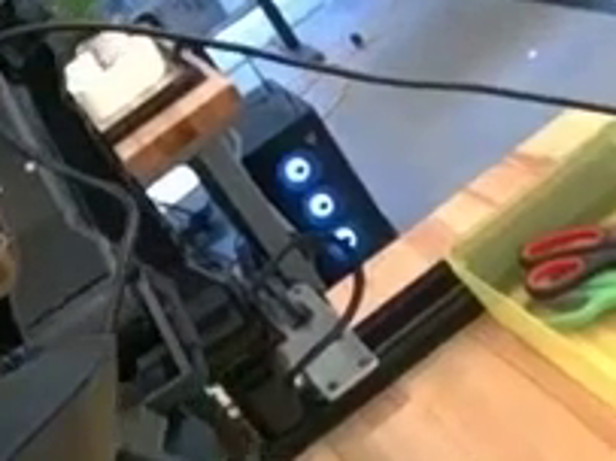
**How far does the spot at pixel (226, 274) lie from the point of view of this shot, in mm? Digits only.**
721

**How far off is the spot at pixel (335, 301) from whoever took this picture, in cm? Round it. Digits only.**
91

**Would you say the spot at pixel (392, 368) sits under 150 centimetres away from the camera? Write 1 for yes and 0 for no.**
1

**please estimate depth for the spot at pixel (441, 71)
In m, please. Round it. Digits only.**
3.53

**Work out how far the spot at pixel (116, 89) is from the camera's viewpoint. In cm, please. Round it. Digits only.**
198

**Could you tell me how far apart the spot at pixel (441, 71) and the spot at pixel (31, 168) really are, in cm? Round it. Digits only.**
312

